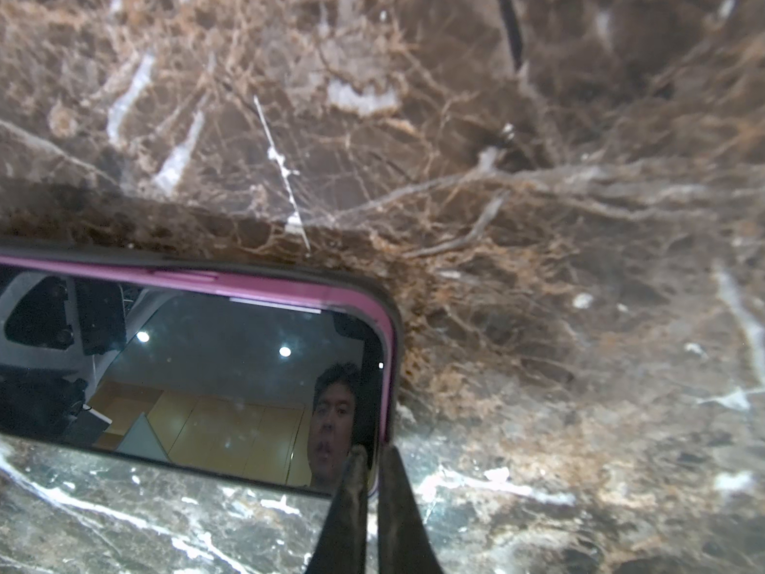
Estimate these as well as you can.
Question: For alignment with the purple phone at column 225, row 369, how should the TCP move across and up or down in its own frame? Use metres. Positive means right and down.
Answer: [-0.043, -0.021]

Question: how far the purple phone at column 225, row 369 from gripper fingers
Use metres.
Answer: 0.050

